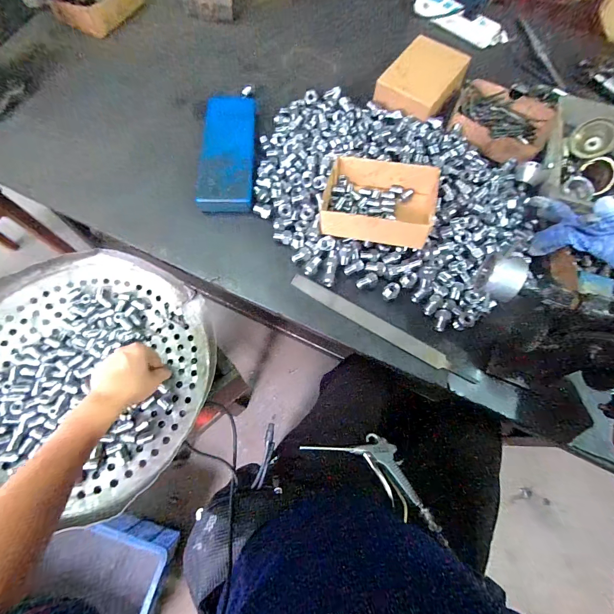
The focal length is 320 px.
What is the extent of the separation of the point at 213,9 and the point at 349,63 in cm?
31.9

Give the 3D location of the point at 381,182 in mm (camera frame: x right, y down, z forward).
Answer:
(121, -201, 514)

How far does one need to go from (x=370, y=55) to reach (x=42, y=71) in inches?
26.90

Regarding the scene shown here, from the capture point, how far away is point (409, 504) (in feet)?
1.638

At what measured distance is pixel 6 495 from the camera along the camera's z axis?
0.849 ft

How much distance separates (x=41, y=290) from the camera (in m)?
0.509

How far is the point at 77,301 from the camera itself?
1.658 feet

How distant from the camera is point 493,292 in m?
0.325

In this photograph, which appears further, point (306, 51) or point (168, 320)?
point (306, 51)

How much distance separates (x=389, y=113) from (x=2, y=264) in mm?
1344

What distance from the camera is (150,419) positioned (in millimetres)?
458

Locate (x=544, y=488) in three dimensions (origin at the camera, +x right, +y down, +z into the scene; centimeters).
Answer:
(68.9, 52.5, 92.2)

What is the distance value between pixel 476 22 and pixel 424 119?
0.370 meters

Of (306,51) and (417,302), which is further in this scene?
(306,51)

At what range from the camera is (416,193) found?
0.498 m

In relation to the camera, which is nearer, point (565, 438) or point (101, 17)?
point (565, 438)

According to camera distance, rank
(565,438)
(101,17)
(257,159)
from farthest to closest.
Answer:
(101,17) > (257,159) > (565,438)

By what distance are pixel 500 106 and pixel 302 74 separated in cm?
41.0

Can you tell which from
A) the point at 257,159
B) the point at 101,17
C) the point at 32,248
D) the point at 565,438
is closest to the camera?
the point at 565,438

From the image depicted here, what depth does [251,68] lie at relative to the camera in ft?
2.264

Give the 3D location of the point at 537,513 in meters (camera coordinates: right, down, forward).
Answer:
(0.682, 0.613, 0.942)

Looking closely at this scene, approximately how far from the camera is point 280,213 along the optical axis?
1.688 ft

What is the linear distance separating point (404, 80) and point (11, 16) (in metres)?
0.727
